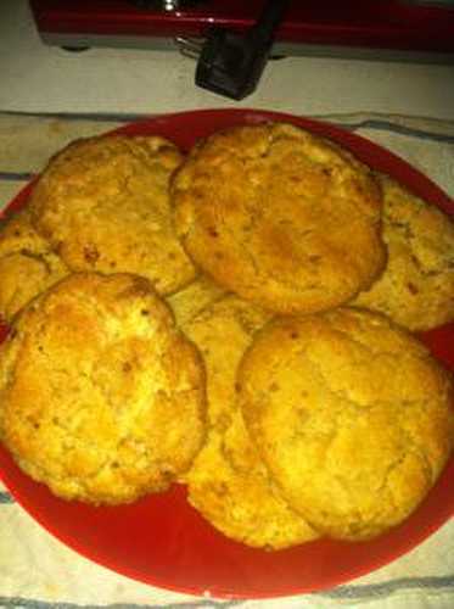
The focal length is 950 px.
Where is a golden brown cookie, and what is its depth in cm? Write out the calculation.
Position in the image: (230, 442)
Edge pixels: (213, 306), (252, 545)
Apparent span = sqrt((252 - 213)^2 + (545 - 306)^2) = 242 px
True span: about 10.5 cm
Depth = focal length * true span / apparent span = 950 * 10.5 / 242 = 41.2 cm
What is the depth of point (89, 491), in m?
0.403
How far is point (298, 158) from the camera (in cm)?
44.4
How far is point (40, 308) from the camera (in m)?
0.412
